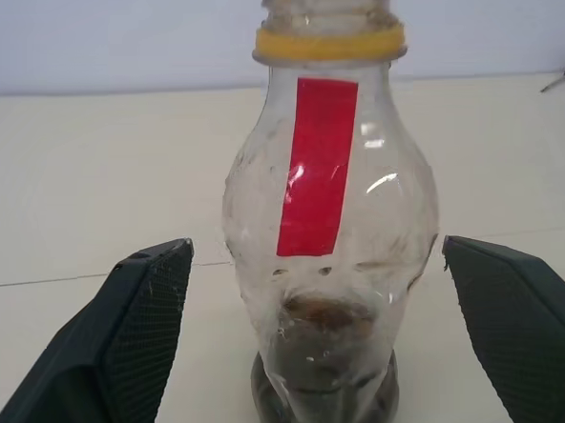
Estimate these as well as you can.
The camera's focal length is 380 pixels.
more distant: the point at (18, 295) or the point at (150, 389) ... The point at (18, 295)
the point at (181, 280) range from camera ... 3.8 inches
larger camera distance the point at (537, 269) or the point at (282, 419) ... The point at (282, 419)
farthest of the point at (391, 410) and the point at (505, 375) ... The point at (391, 410)
